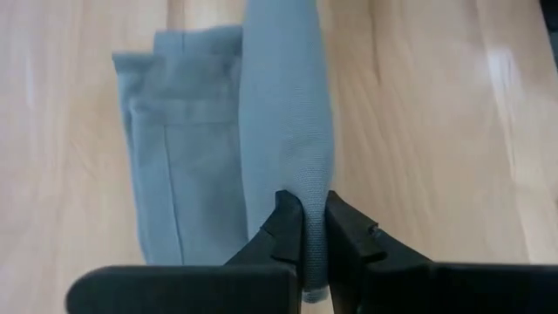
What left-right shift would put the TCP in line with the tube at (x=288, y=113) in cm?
left by 0.8 cm
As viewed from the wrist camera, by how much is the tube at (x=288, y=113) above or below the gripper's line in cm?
up by 3.5 cm
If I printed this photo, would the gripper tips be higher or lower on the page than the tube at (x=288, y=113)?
lower
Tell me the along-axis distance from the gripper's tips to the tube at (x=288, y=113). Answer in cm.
1.0 cm
